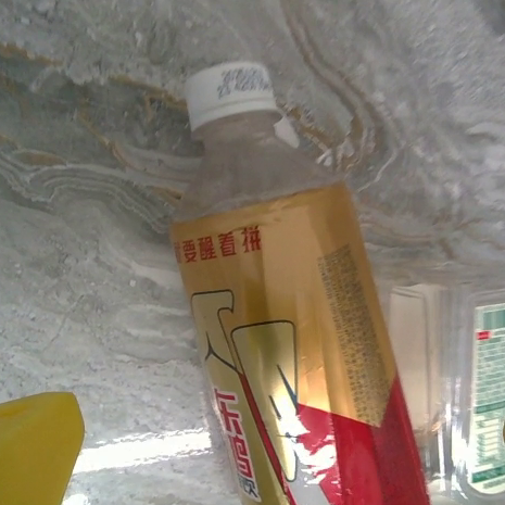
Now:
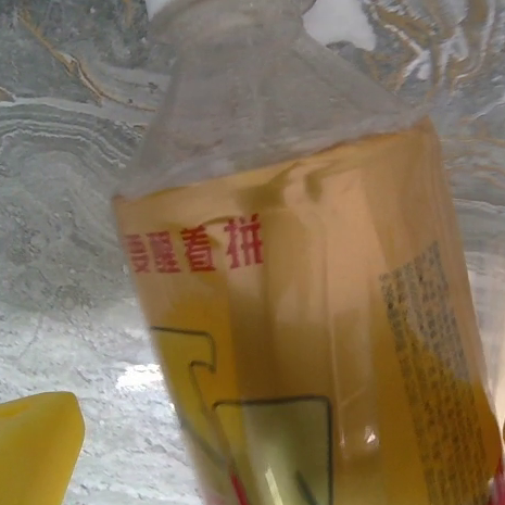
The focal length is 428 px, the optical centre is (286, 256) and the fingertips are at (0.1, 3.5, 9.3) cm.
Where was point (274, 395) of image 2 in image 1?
[266, 320]
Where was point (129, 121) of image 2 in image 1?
[143, 182]
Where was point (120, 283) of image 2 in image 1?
[126, 294]
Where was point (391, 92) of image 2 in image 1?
[320, 168]
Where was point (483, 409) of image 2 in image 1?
[383, 344]
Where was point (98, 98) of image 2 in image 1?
[123, 166]
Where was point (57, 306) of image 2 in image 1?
[77, 310]
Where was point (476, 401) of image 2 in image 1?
[377, 336]
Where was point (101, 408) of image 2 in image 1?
[102, 394]
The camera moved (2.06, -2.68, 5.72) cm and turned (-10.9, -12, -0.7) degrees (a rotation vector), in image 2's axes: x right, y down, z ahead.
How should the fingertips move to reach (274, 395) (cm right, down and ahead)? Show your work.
Match in image 1: (266, 320)
Lens distortion: small
With the camera's turn undone = (266, 320) rotated by (10.9, 12, 0.7) degrees = (356, 238)
Shift in y = 238 - 395 = -157 px
Pixels from centre = 238 - 256 = -18 px
Depth = (focal length * move down - pixels from centre * move ahead) / shift = (428 * (-2.68) - (-18) * 5.72) / (-157) = (-1147.04 - (-102.96)) / (-157) = -1044.08 / (-157) = 6.7 cm
Right of the camera = (x - centre x) * depth / focal length = (274 - 286) * 6.7 / 428 = -0.2 cm
Down from the camera = (y - centre y) * depth / focal length = (395 - 256) * 6.7 / 428 = 2.2 cm
Offset = (right, down, depth) - fingertips = (-0.2, 2.2, 6.7) - (0.1, 3.5, 9.3) = (-0.3, -1.3, -2.6) cm
Would closing now pinch that exact spot? no
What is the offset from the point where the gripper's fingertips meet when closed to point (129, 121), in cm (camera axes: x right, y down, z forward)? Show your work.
Match in image 1: (143, 182)
Lens distortion: small
With the camera's turn undone = (143, 182) rotated by (10.9, 12, 0.7) degrees = (234, 98)
Shift in x = 234 - 129 = 105 px
Pixels from centre = 234 - 286 = -52 px
Depth = (focal length * move right - pixels from centre * move ahead) / shift = (428 * 2.06 - (-52) * 5.72) / 105 = (881.68 - (-297.44)) / 105 = 1179.12 / 105 = 11.2 cm
Right of the camera = (x - centre x) * depth / focal length = (129 - 286) * 11.2 / 428 = -4.1 cm
Down from the camera = (y - centre y) * depth / focal length = (121 - 256) * 11.2 / 428 = -3.5 cm
Offset = (right, down, depth) - fingertips = (-4.1, -3.5, 11.2) - (0.1, 3.5, 9.3) = (-4.2, -7.0, 1.9) cm
Would closing now pinch that exact spot? no
